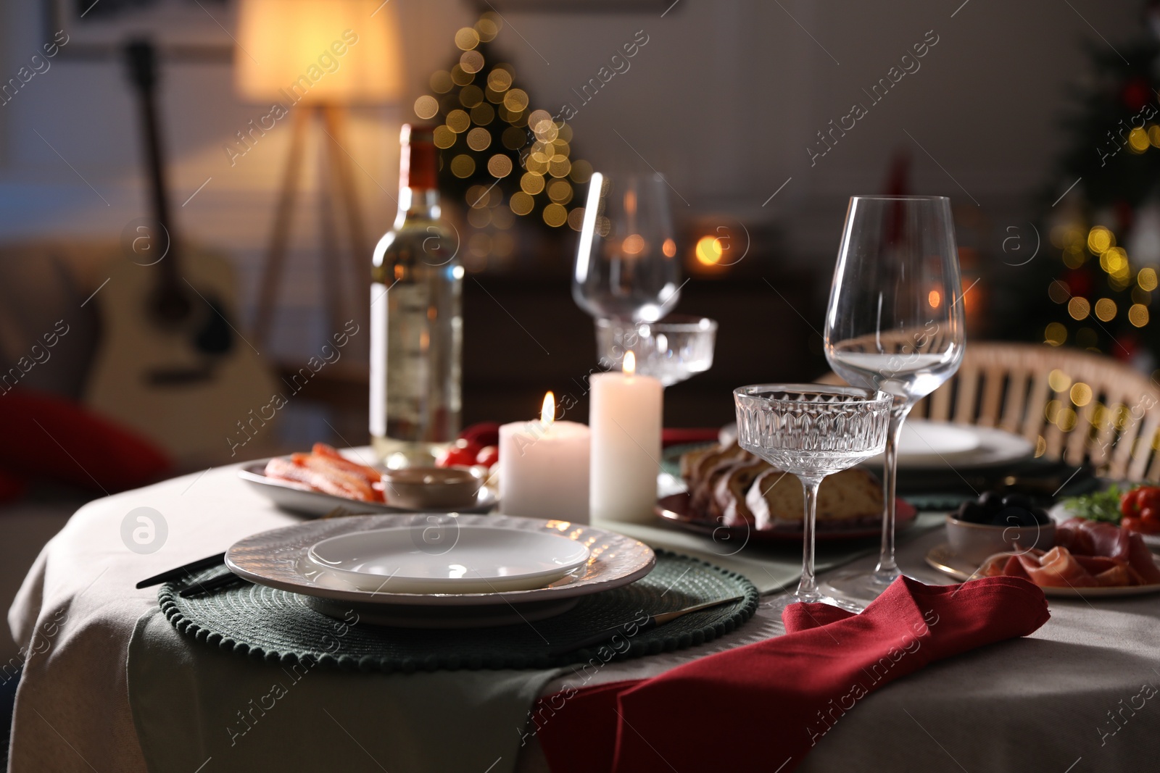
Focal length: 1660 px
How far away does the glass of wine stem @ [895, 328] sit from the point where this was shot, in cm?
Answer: About 115.9 cm.
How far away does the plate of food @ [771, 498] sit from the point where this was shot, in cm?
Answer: About 128.5 cm.
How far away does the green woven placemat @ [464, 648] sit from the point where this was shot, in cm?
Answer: About 104.6 cm.
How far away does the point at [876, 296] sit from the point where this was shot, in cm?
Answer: About 116.0 cm.
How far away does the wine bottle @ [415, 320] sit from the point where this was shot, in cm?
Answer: About 154.7 cm.
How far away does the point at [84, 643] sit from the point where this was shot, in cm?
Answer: About 112.1 cm.
